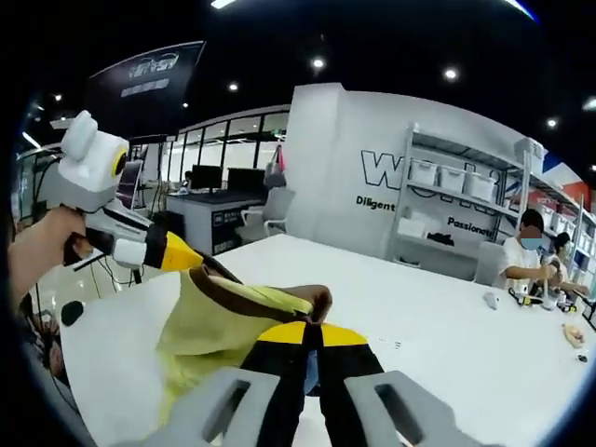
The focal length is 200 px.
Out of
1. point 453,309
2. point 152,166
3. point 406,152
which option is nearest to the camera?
point 453,309

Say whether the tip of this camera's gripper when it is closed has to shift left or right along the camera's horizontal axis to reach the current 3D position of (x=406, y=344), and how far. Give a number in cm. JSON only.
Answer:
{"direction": "right", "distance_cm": 22.5}

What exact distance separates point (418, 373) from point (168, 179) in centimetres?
682.5

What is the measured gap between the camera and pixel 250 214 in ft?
7.584

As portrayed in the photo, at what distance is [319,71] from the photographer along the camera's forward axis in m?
2.165

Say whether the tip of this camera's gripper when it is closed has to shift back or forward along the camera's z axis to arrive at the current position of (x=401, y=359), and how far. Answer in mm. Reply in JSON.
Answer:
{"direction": "forward", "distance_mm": 203}

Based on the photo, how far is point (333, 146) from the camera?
2426 millimetres

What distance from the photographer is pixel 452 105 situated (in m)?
1.738

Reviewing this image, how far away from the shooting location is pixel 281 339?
8.5cm

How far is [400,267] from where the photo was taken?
2.838 feet

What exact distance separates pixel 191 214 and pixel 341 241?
1.856 meters

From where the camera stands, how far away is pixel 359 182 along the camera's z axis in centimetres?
251.2

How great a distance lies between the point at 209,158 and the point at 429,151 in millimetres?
4485

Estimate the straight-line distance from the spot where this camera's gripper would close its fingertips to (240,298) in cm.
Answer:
6.2

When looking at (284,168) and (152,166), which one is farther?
(152,166)

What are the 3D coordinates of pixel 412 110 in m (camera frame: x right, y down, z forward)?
(1.399, -1.675, 2.016)

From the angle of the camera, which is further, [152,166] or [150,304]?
[152,166]

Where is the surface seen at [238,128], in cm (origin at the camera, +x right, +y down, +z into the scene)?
(-152.4, -226.7, 363.6)

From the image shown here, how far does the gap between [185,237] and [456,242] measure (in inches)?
140.33

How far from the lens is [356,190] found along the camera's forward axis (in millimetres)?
2547

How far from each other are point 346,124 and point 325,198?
1.123m

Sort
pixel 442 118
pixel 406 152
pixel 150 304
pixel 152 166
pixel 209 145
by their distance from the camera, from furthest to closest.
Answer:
pixel 152 166 → pixel 209 145 → pixel 442 118 → pixel 406 152 → pixel 150 304

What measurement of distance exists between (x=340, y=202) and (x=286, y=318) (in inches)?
102.93

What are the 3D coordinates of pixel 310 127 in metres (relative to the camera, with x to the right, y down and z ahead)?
(0.020, -1.451, 2.405)

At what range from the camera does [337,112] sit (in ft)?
7.411

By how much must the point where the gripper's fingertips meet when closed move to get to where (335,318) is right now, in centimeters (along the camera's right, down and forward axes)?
(5.8, 16.6, 34.9)

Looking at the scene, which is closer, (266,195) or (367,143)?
(367,143)
